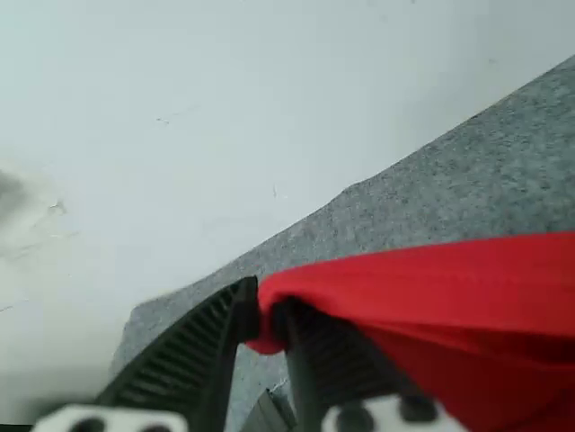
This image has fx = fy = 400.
[request] Estimate the distance that separates the surface at [285, 373] and the surface at [334, 189].
[reply] 18.6 cm
[request] The surface at [185, 22] or the surface at [305, 179], which one's closer?
[reply] the surface at [185, 22]
[request] Is the surface at [69, 95] less than 70 cm from the camera? Answer yes or no.
[reply] yes
[request] If I drew a straight line from the surface at [359, 389] to the surface at [305, 179], how long would it be?
[reply] 33.3 cm
[request] Could you tell me how far apart the surface at [504, 177] and the surface at [185, 22] really are?
[reply] 27.5 cm
